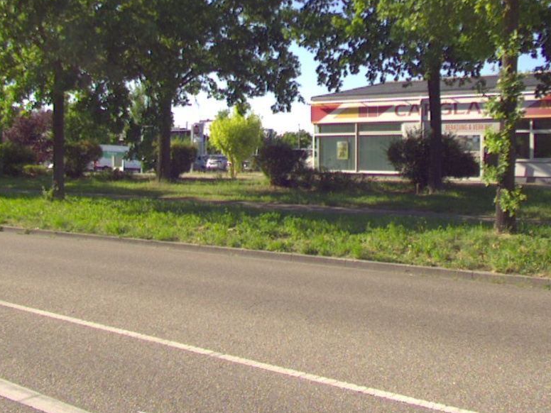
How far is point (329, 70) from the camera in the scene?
21.8 metres

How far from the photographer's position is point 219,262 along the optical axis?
11.5 m

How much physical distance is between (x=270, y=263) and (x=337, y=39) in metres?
12.1

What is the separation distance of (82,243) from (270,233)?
3.96 metres

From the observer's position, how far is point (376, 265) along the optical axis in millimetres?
10931

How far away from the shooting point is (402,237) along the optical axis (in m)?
11.7

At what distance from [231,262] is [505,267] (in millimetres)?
4138

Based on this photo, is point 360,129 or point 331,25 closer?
point 331,25

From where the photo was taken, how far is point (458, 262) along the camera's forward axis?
1068 cm

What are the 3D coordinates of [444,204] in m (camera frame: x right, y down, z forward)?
(4.55, -0.07, 19.50)

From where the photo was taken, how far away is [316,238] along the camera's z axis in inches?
496

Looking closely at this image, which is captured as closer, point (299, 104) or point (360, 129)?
point (299, 104)

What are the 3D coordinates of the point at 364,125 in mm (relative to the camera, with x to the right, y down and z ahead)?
(4441, -3972, 35530)

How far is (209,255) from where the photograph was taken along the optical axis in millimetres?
12499

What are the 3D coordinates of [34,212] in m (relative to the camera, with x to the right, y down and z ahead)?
(-6.15, 0.16, 17.80)

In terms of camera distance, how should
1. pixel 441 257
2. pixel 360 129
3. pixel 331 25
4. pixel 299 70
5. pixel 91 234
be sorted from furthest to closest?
pixel 360 129 > pixel 299 70 > pixel 331 25 > pixel 91 234 > pixel 441 257

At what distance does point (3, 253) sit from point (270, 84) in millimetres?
15527

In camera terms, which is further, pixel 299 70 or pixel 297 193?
pixel 299 70

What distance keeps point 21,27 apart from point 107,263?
744 cm

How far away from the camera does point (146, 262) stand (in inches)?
444

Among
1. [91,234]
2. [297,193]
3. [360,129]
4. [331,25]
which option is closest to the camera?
[91,234]

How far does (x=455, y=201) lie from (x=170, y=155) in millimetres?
13095

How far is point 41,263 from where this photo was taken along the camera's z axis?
1099 cm
